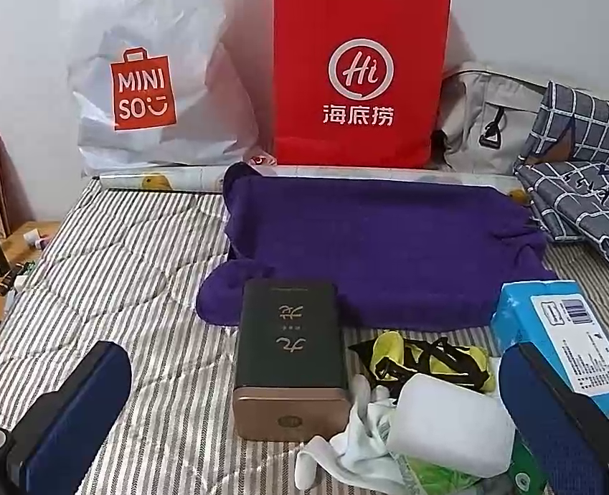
[request] what is distance of the point at (x=34, y=360) to the camera
Roughly is fine.
[reply] 0.35 meters
[request] Verify: the point at (x=414, y=224) has smaller depth from the camera than the point at (x=513, y=375).
[reply] no
[request] Please report the distance between the lens and the point at (x=408, y=415). Roughly is fine.
[reply] 0.25 meters
[request] Does the point at (x=271, y=265) sit beyond the 1 meter mark from the camera?
[reply] no
[request] Looking at this photo, what's the depth of the point at (x=461, y=197)? Roughly is fine.
[reply] 0.55 meters
[request] What's the straight distance from the point at (x=271, y=265) over to the point at (x=36, y=269)? Roughly is fine.
[reply] 0.28 meters
[request] Tell me the distance from the viewpoint to the point at (x=36, y=269). Roughly is fine.
[reply] 0.45 meters
[request] Compute the norm of the vector from the point at (x=513, y=375) to the point at (x=34, y=360). Roughly is fine.
[reply] 0.41 meters
